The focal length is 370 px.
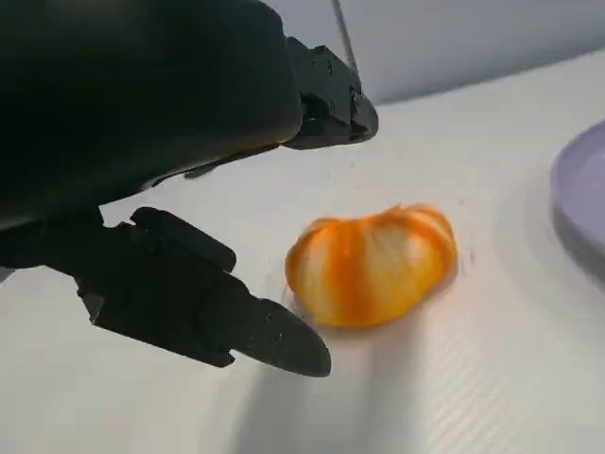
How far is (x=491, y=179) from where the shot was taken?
0.301 metres

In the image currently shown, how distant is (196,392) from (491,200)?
0.808 ft

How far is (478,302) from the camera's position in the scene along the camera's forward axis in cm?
21.0

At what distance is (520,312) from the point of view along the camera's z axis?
0.196 m

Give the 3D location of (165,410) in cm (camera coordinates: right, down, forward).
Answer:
(-8.6, 11.1, 22.3)

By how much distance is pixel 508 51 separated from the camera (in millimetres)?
438

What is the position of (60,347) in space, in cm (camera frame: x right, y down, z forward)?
(-21.0, 10.2, 31.4)

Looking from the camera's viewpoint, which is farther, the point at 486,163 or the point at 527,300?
the point at 486,163

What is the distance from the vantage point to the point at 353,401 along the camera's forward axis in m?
0.189

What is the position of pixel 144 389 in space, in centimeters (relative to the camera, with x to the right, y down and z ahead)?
(-10.8, 10.6, 24.3)

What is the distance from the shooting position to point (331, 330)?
0.758 feet

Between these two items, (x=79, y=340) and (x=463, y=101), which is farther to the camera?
(x=463, y=101)

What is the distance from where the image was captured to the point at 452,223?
0.897 feet

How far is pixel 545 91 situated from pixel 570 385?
0.344 m

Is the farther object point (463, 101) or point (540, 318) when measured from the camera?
point (463, 101)

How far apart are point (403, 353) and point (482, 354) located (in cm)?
4.0

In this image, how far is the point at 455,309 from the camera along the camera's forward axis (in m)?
0.212

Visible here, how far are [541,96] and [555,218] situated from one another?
213 millimetres

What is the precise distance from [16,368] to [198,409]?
20.5cm

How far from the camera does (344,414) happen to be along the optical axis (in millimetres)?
185

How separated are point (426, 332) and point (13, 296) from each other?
0.457 metres

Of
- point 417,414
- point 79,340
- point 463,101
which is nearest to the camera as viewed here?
point 417,414

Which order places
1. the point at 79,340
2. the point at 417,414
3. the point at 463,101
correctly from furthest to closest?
the point at 463,101
the point at 79,340
the point at 417,414
